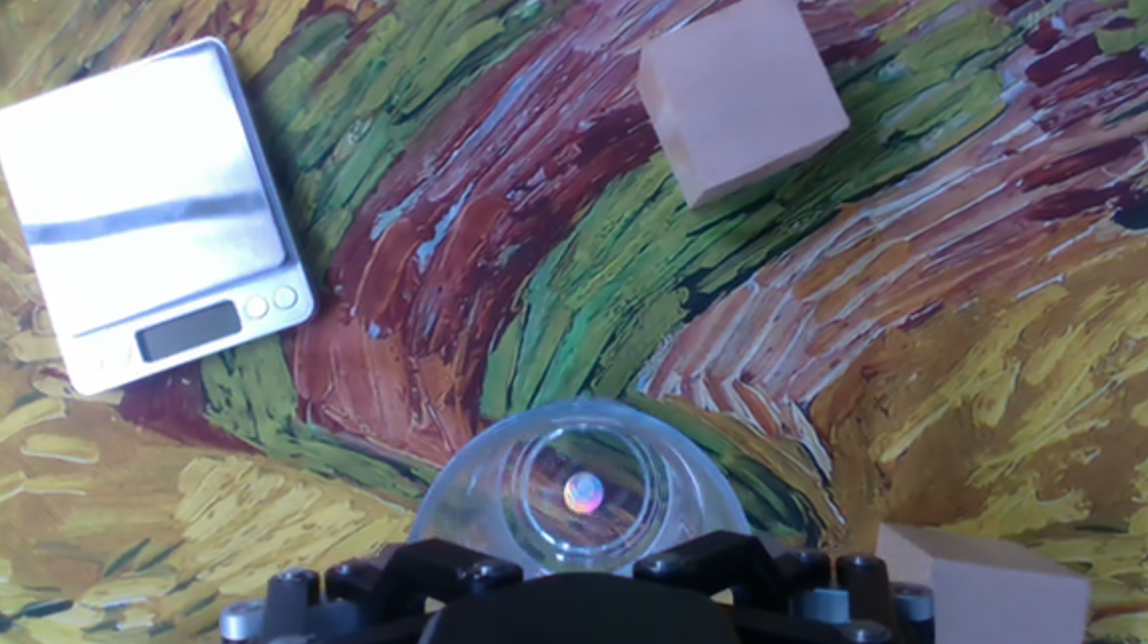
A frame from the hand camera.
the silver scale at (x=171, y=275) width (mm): 103
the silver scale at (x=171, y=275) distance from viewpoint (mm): 376
